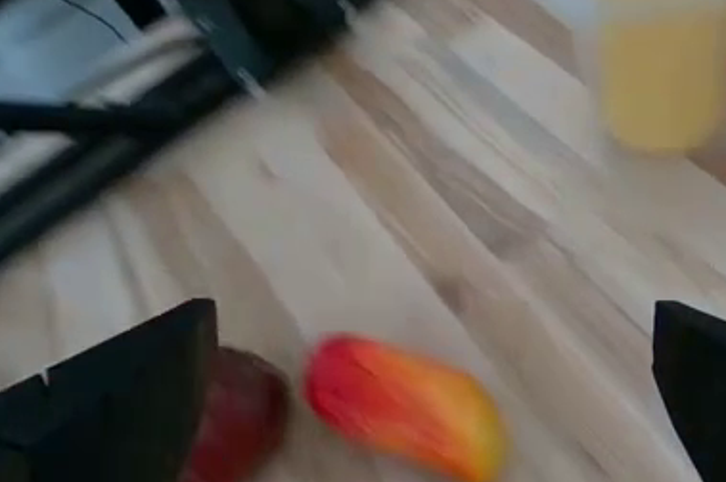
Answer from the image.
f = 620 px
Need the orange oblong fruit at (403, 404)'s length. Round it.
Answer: Around 11 cm.
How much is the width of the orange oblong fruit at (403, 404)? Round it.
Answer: Around 5 cm.
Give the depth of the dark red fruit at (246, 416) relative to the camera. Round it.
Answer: Around 33 cm.
